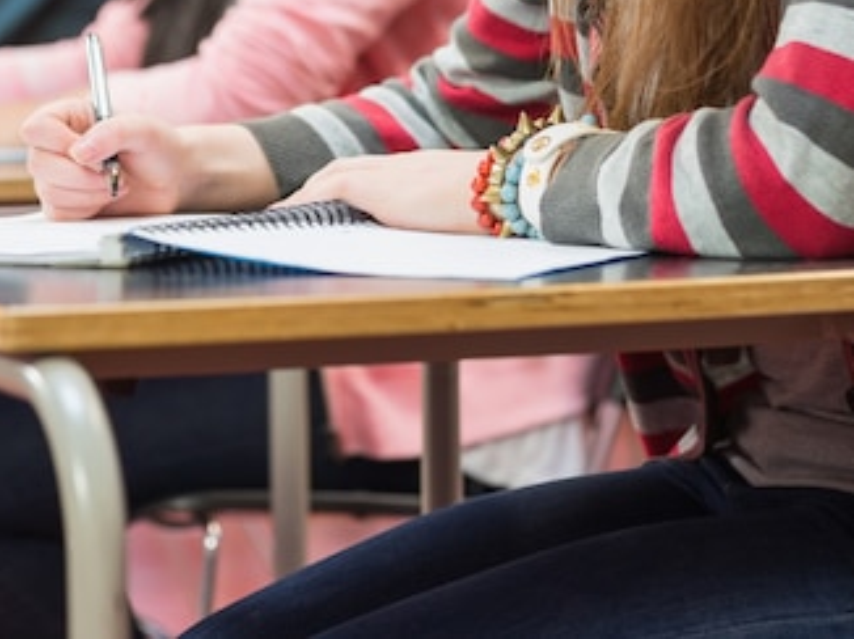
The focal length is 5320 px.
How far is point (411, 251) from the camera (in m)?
2.917
